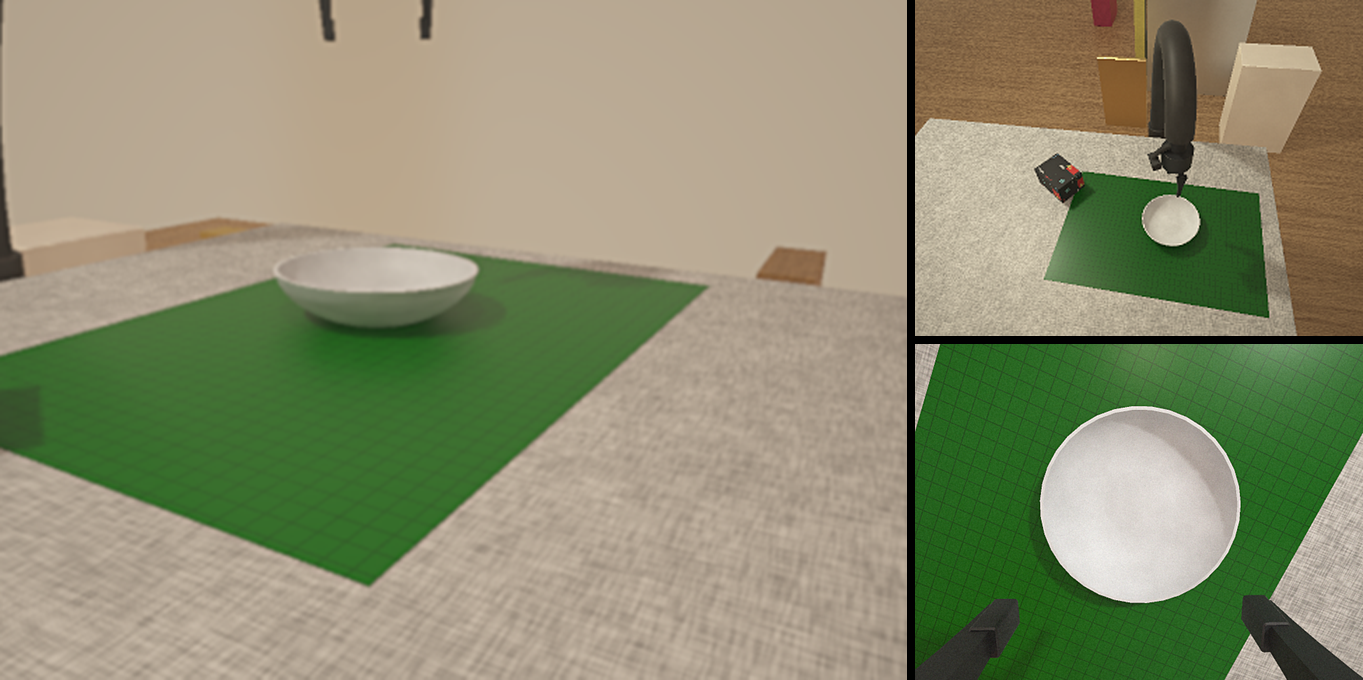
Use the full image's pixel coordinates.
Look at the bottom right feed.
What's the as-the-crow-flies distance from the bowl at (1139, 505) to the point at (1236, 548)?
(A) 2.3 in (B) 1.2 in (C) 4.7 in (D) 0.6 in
C
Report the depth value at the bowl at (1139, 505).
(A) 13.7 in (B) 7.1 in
A
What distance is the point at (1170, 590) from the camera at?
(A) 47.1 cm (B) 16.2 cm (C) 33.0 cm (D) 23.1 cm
C
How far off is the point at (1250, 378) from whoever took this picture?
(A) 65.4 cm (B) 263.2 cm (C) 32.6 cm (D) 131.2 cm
C
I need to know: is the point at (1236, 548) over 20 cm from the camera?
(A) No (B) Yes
B
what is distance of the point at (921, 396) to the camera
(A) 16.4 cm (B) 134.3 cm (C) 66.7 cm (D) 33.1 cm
D
